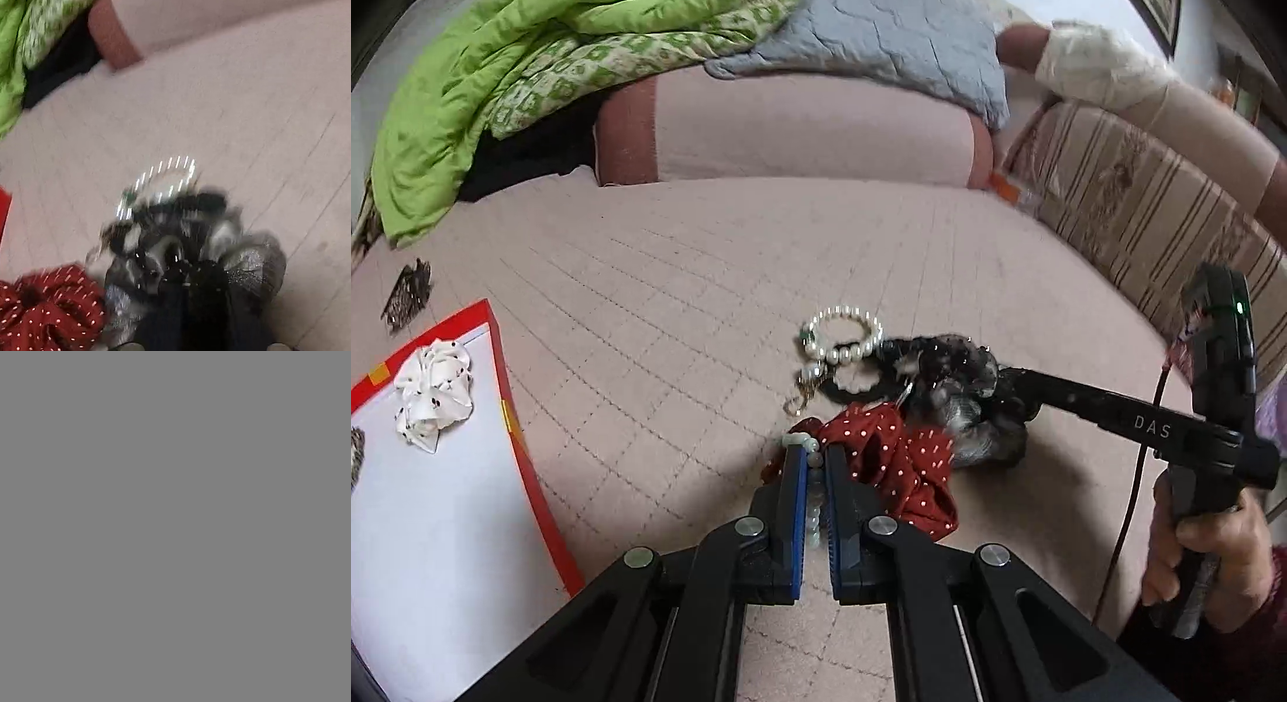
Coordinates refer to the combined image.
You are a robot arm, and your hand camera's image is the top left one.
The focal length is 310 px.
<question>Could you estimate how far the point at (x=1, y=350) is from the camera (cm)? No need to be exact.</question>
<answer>The camera is 14 cm from the point at (x=1, y=350).</answer>
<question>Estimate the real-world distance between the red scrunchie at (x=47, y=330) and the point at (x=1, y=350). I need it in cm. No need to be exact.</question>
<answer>Looks like 4 cm.</answer>
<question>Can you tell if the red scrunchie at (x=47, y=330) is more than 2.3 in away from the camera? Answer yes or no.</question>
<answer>yes</answer>
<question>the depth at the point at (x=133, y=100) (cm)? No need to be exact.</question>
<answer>Its depth is about 42 cm.</answer>
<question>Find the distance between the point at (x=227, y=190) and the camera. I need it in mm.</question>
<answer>About 216 mm.</answer>
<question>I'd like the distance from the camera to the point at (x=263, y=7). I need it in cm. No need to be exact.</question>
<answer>Close to 46 cm.</answer>
